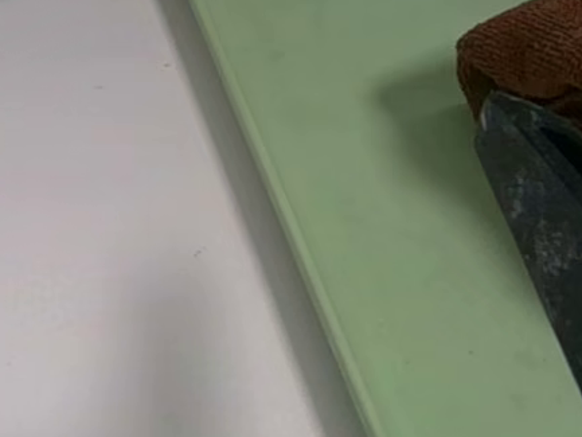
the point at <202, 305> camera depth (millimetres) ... 221
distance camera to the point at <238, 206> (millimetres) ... 236
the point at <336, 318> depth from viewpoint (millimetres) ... 212
